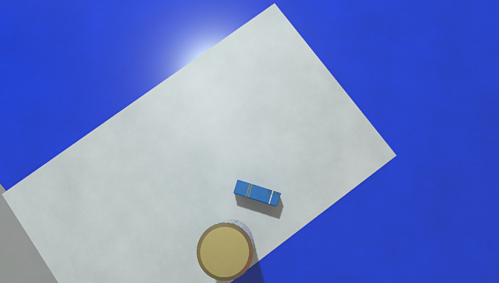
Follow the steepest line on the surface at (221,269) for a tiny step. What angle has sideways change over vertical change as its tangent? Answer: 90 degrees
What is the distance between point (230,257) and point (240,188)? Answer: 12 cm
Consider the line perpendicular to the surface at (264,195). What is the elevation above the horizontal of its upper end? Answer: 90 degrees
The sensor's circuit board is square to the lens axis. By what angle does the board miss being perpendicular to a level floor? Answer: 81 degrees
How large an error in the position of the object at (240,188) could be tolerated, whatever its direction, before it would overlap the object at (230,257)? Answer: 3 cm
